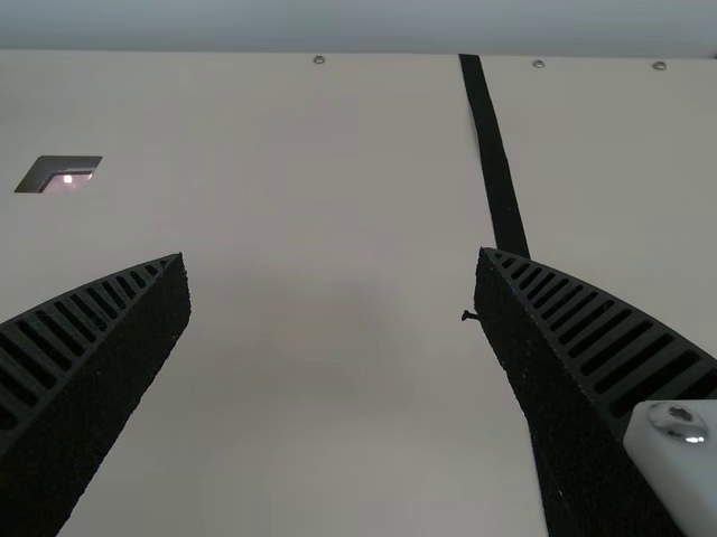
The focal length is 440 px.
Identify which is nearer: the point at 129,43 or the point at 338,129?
the point at 338,129

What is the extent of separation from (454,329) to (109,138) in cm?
38.3

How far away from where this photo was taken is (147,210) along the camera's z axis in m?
0.374

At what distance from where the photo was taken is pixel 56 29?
565 millimetres

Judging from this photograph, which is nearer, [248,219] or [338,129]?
[248,219]

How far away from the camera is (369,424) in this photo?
264mm

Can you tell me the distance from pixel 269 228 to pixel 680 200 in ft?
1.161

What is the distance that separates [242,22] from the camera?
0.547 metres

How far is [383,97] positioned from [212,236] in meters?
0.243

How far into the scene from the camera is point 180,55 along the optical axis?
532 millimetres

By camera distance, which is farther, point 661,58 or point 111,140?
point 661,58

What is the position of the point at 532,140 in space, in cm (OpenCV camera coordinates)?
(16.8, -12.4, 42.5)

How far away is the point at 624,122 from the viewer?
17.49 inches

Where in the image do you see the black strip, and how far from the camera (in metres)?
(492,157), 0.409 metres

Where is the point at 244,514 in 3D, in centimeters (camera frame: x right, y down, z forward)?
(-6.2, 13.3, 23.6)

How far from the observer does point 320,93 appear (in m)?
0.477

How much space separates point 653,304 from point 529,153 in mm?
174

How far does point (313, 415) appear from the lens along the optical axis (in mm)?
267
